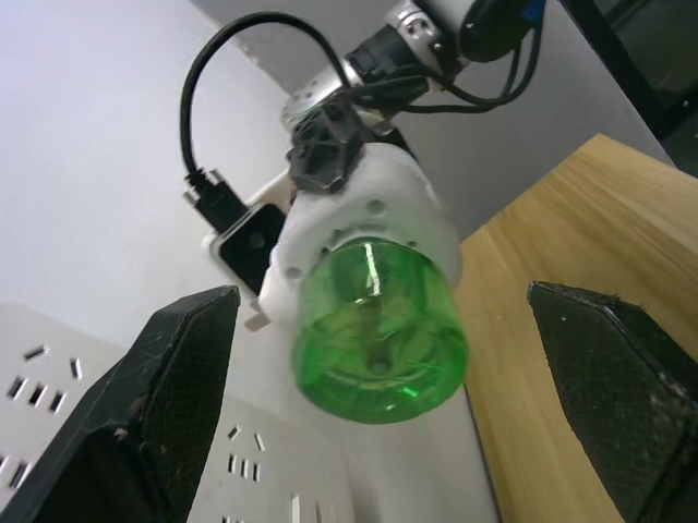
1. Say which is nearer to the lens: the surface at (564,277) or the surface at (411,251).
the surface at (411,251)
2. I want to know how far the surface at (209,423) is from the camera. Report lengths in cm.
8.2 centimeters
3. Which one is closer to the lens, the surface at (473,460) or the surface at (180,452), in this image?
the surface at (180,452)
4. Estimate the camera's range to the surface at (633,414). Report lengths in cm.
6.7 centimeters
